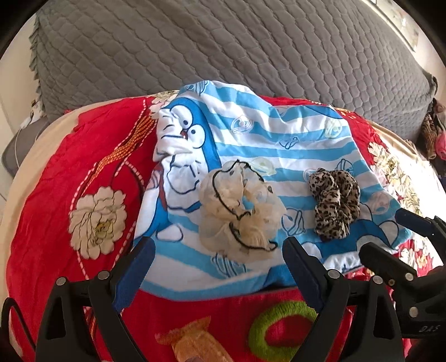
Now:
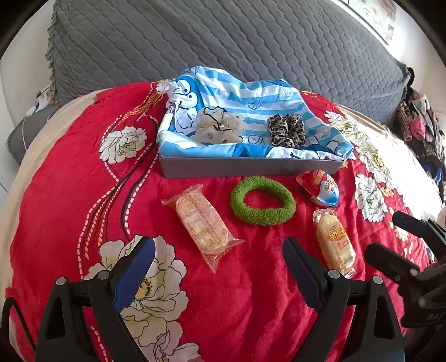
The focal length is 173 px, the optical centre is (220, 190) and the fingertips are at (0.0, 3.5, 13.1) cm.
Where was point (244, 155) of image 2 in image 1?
[275, 285]
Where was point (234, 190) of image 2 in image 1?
[254, 324]
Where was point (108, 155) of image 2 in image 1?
[80, 241]
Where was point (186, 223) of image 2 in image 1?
out of view
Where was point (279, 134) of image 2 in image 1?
[328, 217]
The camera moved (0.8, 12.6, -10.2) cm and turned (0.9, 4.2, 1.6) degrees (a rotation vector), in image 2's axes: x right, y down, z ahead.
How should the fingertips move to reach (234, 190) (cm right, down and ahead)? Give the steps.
Same point in image 1: (254, 324)
Lens distortion: too large to triangulate
Depth: about 21.9 cm
Right of the camera = (x - centre x) * depth / focal length = (234 - 220) * 21.9 / 173 = 1.8 cm
Down from the camera = (y - centre y) * depth / focal length = (190 - 190) * 21.9 / 173 = 0.0 cm
Offset = (right, down, depth) - fingertips = (1.8, 0.0, 21.9) - (0.0, 3.5, 13.1) = (1.8, -3.5, 8.8) cm
Is that point where the fingertips would close? no
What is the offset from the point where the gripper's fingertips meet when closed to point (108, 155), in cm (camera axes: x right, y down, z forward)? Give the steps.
Same point in image 1: (80, 241)
Lens distortion: too large to triangulate
Depth: about 23.5 cm
Right of the camera: about -18.3 cm
Down from the camera: about -5.9 cm
Offset = (right, down, depth) - fingertips = (-18.3, -5.9, 23.5) - (0.0, 3.5, 13.1) = (-18.3, -9.4, 10.4) cm
Is that point where the fingertips would close? no
